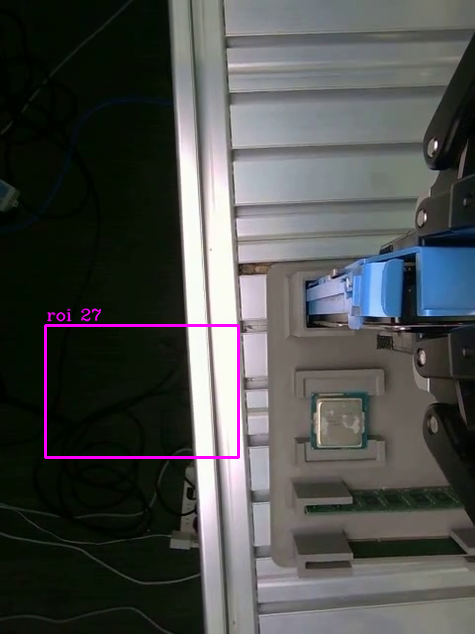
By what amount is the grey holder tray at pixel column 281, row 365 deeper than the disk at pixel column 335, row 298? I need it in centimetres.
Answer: My estimate is 8.8 centimetres.
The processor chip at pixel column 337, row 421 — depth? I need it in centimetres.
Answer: I'd say 25.5 centimetres.
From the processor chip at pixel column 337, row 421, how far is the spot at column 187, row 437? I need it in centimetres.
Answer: 93.0 centimetres
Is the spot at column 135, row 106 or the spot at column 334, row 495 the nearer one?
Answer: Should be the spot at column 334, row 495.
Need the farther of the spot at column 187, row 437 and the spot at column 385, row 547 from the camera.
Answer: That's the spot at column 187, row 437.
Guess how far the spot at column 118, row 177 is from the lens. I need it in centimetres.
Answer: Roughly 110.7 centimetres from the viewpoint.
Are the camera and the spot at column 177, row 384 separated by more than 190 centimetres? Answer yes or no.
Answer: No.
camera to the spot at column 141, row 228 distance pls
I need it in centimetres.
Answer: 110.9 centimetres from the camera.
